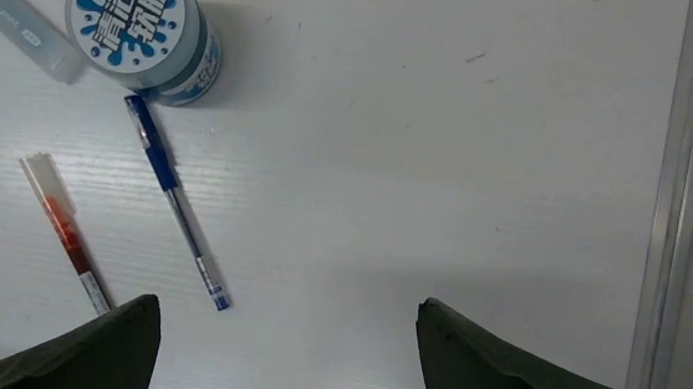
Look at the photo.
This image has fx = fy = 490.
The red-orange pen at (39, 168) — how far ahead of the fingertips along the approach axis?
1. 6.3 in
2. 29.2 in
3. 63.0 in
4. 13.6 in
1. 6.3 in
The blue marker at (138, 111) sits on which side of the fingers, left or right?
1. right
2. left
2. left
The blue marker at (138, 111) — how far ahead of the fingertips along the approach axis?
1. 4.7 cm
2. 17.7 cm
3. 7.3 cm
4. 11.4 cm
2. 17.7 cm
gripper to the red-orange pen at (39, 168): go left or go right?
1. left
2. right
1. left
